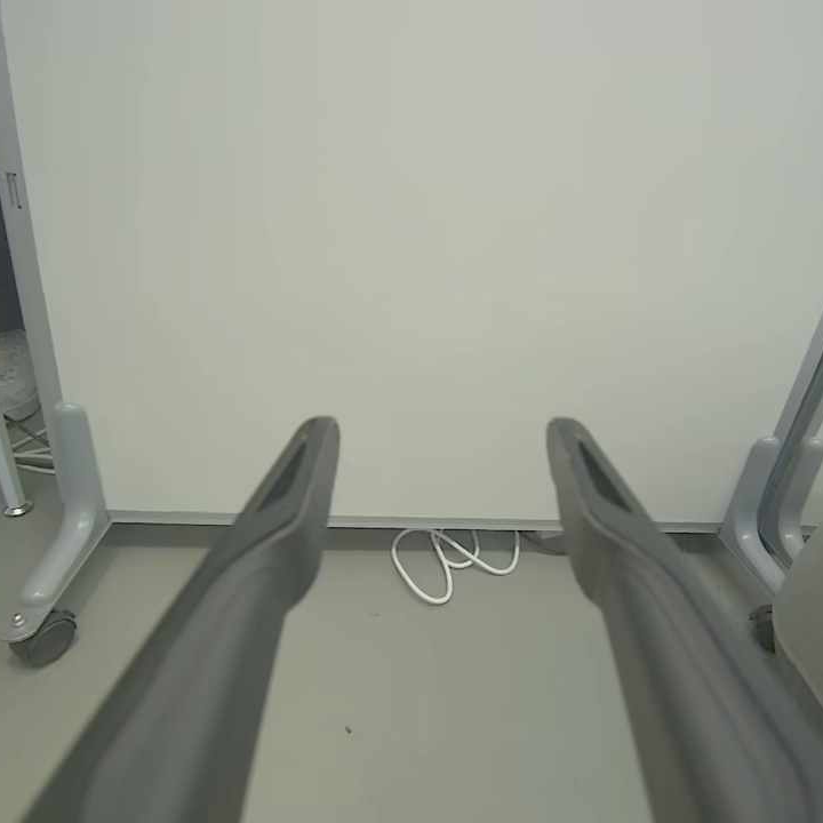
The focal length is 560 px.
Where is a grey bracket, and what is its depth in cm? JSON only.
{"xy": [85, 512], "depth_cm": 72.9}
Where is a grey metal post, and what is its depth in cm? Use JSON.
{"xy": [786, 455], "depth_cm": 85.1}
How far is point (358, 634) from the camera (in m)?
0.719
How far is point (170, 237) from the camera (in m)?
0.613
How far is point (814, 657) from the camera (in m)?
0.577
